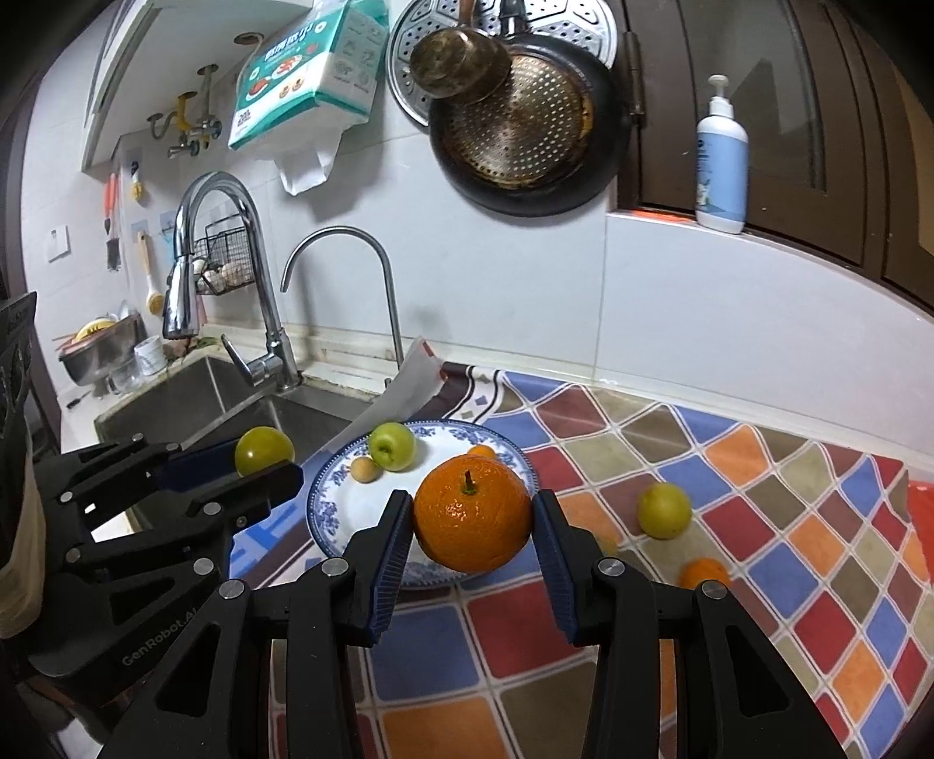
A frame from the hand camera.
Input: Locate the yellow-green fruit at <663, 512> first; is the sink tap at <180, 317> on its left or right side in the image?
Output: left
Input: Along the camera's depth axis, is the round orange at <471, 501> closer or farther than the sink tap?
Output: closer
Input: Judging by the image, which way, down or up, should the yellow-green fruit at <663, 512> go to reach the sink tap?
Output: up
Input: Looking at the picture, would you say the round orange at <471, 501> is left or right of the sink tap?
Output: right
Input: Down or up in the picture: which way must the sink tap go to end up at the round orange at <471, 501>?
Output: down
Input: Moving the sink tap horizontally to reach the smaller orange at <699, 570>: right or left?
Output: right
